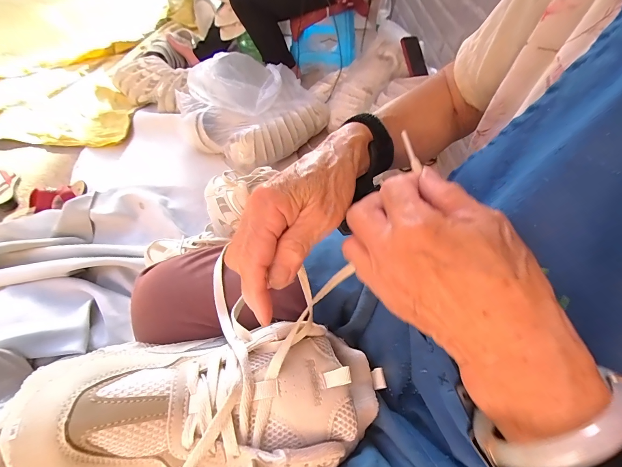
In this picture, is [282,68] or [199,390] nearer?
[199,390]

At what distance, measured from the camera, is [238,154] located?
0.997 m

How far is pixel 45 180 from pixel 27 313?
1.875 ft

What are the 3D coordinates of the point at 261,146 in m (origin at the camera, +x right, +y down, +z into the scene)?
(-0.164, -0.286, 0.984)

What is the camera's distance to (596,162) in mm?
149

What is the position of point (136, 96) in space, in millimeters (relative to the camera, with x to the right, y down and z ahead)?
(-768, -604, 1312)

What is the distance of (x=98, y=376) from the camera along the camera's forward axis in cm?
18.4

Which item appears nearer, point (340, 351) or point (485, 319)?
point (485, 319)

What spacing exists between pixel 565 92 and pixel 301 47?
1.505 m

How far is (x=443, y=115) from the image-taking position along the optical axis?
311 millimetres

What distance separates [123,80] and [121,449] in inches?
60.68

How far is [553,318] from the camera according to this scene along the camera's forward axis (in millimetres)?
129

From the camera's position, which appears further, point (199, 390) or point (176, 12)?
point (176, 12)

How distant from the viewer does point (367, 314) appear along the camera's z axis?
0.295 metres

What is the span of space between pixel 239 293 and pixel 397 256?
0.154m

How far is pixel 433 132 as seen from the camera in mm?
314

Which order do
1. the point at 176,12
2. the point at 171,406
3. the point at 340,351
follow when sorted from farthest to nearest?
1. the point at 176,12
2. the point at 340,351
3. the point at 171,406

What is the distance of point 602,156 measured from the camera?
5.79 inches

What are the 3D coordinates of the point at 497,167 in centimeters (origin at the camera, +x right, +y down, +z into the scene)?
(13.4, -4.7, 21.4)

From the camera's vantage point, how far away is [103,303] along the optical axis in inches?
27.31

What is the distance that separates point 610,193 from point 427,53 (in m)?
1.357

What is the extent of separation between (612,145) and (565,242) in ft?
0.169

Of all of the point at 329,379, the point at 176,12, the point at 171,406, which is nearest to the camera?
the point at 171,406
